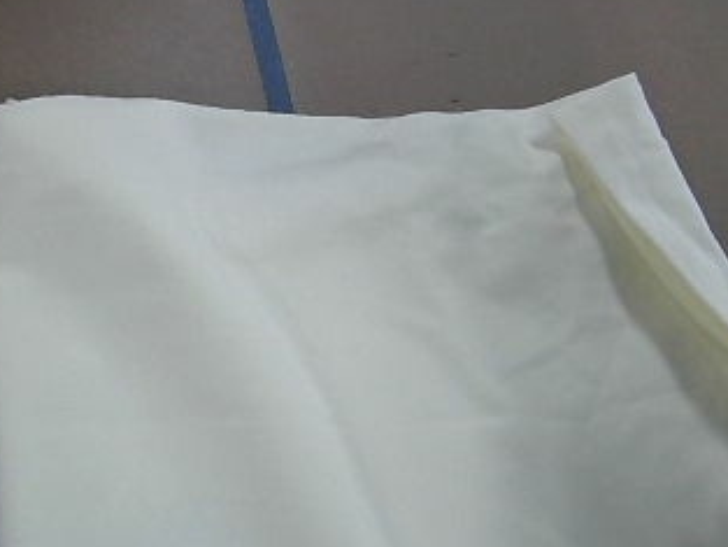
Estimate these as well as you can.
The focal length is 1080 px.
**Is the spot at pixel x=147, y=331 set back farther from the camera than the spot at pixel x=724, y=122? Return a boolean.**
false

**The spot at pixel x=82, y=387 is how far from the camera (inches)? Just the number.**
12.9

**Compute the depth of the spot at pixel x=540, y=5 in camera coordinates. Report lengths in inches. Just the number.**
18.3

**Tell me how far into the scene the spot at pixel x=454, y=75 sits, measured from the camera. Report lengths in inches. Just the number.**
17.1

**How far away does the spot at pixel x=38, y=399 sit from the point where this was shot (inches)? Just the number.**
12.7

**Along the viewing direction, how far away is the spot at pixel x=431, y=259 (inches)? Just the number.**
15.7

